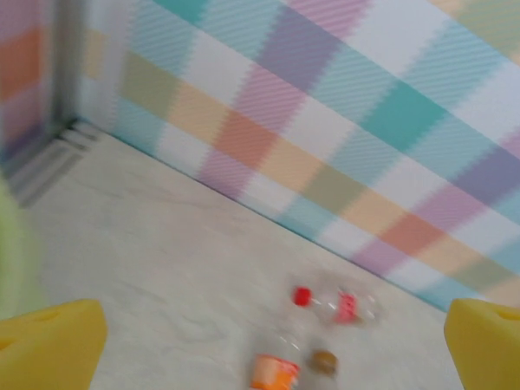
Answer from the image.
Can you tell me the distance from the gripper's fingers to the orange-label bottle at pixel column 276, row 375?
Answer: 15.5 inches.
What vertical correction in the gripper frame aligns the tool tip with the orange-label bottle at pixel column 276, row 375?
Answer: 13.0 inches down.
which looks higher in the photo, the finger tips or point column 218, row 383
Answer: The finger tips.
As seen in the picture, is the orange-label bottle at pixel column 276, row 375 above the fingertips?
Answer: No.
